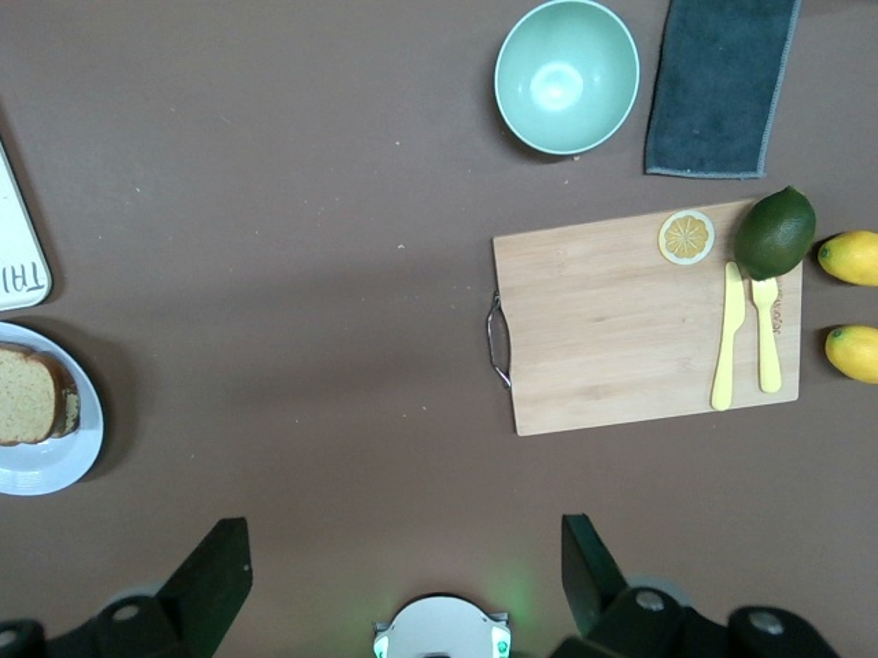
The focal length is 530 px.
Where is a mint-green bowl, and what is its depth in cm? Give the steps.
Pixel: (568, 65)
Opposite edges: (495, 77), (638, 77)
Size in the image = 638 - 495 = 143 px
Physical size: about 13.2 cm
Depth = focal length * physical size / size in the image = 530 * 13.2 / 143 = 48.9 cm
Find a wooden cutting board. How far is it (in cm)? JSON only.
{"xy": [613, 325], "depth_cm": 59.1}
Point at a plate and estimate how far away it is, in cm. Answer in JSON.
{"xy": [47, 466], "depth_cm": 64.0}
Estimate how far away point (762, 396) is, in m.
0.61
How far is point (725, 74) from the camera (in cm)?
52.5
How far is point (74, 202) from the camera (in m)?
0.58
